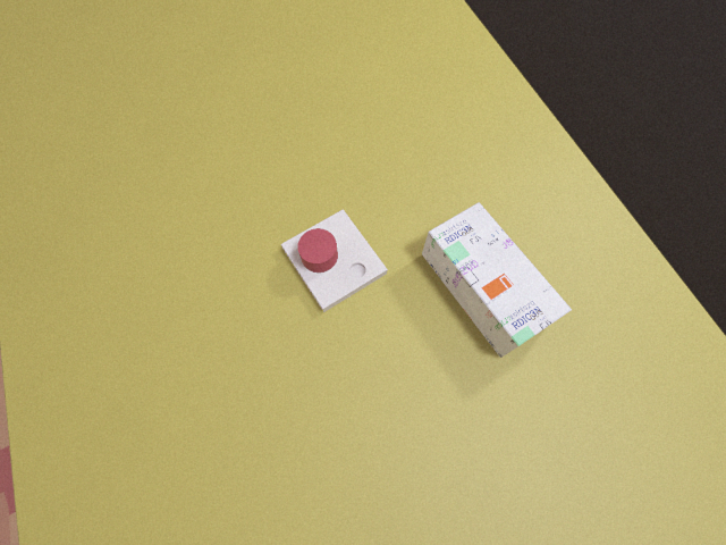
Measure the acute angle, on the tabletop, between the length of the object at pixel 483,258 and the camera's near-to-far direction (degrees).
approximately 32°
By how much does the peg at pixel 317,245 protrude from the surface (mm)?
approximately 19mm
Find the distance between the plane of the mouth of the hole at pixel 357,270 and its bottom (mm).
approximately 4mm
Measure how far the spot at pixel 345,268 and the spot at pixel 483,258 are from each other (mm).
approximately 107mm
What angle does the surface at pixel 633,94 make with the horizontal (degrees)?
approximately 90°
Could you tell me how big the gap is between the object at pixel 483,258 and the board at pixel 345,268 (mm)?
approximately 35mm
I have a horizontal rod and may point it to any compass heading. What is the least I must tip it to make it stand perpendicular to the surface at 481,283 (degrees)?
approximately 90°
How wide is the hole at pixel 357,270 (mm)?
approximately 14mm
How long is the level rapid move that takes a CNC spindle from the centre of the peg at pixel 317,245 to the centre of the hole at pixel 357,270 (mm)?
approximately 34mm
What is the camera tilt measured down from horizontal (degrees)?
approximately 67°
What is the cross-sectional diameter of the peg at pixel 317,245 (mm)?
approximately 30mm
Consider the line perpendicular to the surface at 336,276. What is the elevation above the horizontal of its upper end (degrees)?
approximately 90°
